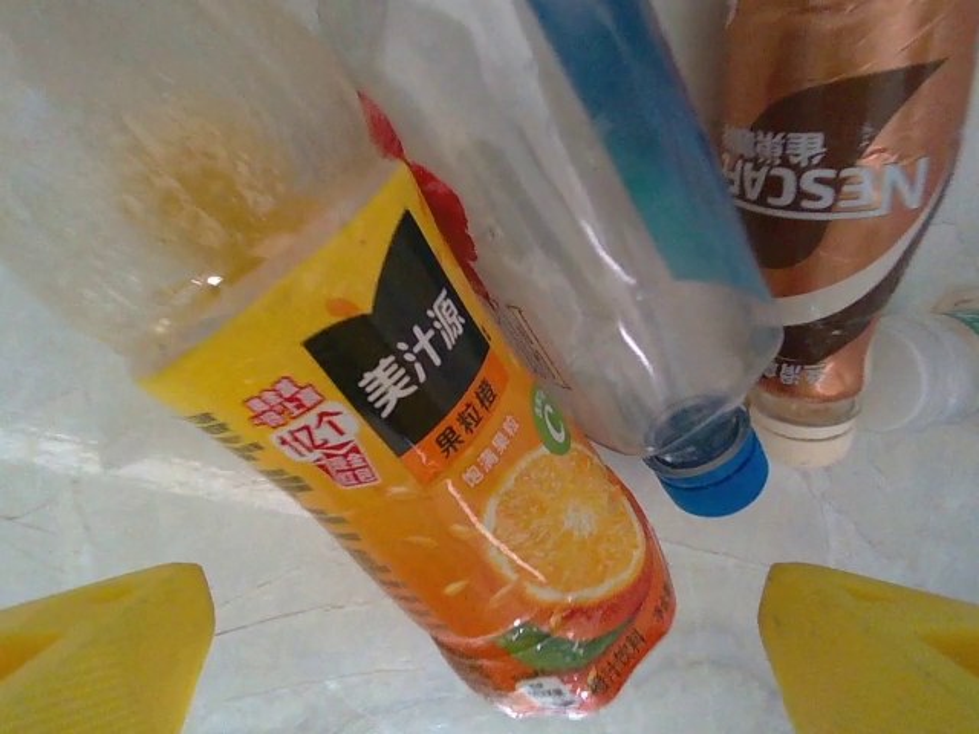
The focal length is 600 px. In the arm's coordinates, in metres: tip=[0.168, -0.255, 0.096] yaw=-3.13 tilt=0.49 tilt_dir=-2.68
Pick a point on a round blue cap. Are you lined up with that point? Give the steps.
Round blue cap: pixel (712, 467)
Where the gripper would land: (438, 537)
Gap right in the picture ≈ 0.084 m
Gap up in the picture ≈ -0.008 m, ignoring height (the point only appears above the landing spot because of the viewpoint)
Picture right, in the arm's axes = (cos(yaw), sin(yaw)) = (cos(-3.13), sin(-3.13)) = (-1.000, -0.012)
Picture up, in the arm's axes = (-sin(yaw), cos(yaw)) = (0.012, -1.000)
Move = gap right × picture right + gap up × picture up = 0.084 × (-1.000, -0.012) + (-0.008) × (0.012, -1.000) = (-0.084, 0.007) m
Goal = tip + move = (0.168, -0.255) + (-0.084, 0.007) = (0.084, -0.248) m
Length of the move = √((-0.084)² + 0.007²) = 0.084 m
Lined up (within 0.02 m)? 0.084 ≥ 0.02, so no
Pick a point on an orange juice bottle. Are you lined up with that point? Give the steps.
Orange juice bottle: pixel (459, 505)
Where the gripper would land: (438, 537)
Gap right in the picture ≈ 0.004 m
Gap up in the picture ≈ 0.006 m
Picture right, in the arm's axes = (cos(yaw), sin(yaw)) = (cos(-3.13), sin(-3.13)) = (-1.000, -0.012)
Picture up, in the arm's axes = (-sin(yaw), cos(yaw)) = (0.012, -1.000)
Move = gap right × picture right + gap up × picture up = 0.004 × (-1.000, -0.012) + 0.006 × (0.012, -1.000) = (-0.004, -0.006) m
Goal = tip + move = (0.168, -0.255) + (-0.004, -0.006) = (0.164, -0.261) m
Length of the move = √((-0.004)² + (-0.006)²) = 0.007 m
Lined up (within 0.02 m)? 0.007 < 0.02, so yes
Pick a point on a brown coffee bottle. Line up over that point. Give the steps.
Brown coffee bottle: pixel (826, 199)
Where the gripper would land: (438, 537)
Gap right in the picture ≈ 0.104 m
Gap up in the picture ≈ 0.061 m
Picture right, in the arm's axes = (cos(yaw), sin(yaw)) = (cos(-3.13), sin(-3.13)) = (-1.000, -0.012)
Picture up, in the arm's axes = (-sin(yaw), cos(yaw)) = (0.012, -1.000)
Move = gap right × picture right + gap up × picture up = 0.104 × (-1.000, -0.012) + 0.061 × (0.012, -1.000) = (-0.103, -0.062) m
Goal = tip + move = (0.168, -0.255) + (-0.103, -0.062) = (0.065, -0.317) m
Length of the move = √((-0.103)² + (-0.062)²) = 0.120 m
Lined up before moving (within 0.02 m)? 0.120 ≥ 0.02, so no
